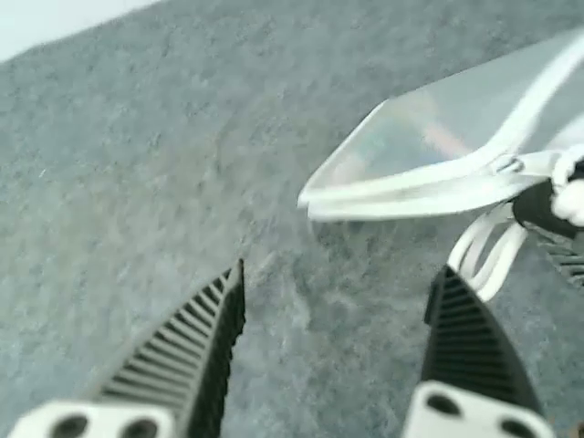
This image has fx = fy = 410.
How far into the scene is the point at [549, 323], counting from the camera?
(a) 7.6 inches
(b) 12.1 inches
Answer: (b)
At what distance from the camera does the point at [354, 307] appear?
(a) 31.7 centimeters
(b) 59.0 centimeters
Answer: (a)
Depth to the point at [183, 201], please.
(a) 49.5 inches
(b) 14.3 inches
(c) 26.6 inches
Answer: (b)
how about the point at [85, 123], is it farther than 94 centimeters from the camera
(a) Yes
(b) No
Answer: (b)
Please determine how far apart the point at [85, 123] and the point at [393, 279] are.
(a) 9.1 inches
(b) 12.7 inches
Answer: (b)
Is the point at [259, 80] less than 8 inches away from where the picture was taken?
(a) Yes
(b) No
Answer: (b)
